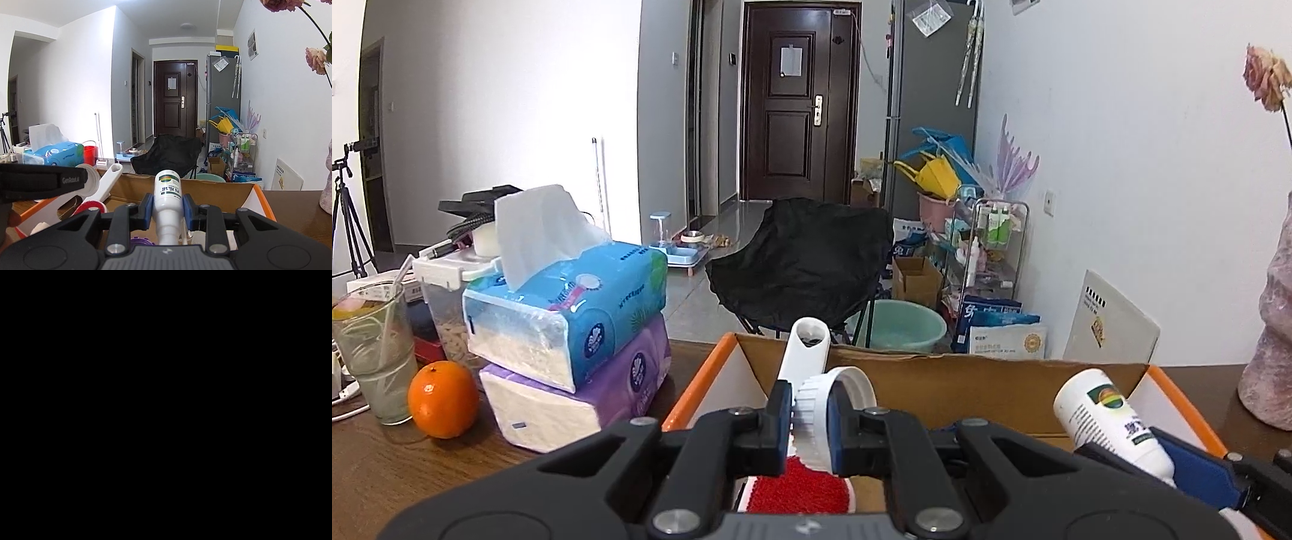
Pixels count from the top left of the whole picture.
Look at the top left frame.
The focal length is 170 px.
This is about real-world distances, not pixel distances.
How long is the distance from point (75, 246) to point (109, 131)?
2.729m

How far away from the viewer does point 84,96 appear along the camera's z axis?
2607mm

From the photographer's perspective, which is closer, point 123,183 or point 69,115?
point 123,183

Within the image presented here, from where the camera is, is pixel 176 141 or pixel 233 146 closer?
pixel 176 141

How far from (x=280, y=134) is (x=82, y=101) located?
2.774m

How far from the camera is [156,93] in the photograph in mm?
4586

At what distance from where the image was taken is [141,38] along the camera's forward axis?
363.0 centimetres

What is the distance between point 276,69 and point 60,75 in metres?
3.240

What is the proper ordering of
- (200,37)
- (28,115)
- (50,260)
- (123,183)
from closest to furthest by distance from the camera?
(50,260)
(123,183)
(28,115)
(200,37)

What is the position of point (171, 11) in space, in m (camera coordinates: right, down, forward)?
(0.088, -2.307, 2.640)

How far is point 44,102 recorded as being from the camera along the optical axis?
281.8cm

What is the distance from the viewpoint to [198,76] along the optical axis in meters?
4.251

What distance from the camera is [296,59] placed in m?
0.821

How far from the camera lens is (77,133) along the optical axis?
274.8 centimetres

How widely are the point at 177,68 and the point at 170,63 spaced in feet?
0.737

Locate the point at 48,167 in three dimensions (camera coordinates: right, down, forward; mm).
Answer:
(-67, 17, 82)

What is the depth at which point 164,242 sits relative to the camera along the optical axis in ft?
0.310

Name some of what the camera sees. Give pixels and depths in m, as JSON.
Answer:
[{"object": "white bottle", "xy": [168, 193], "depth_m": 0.131}]
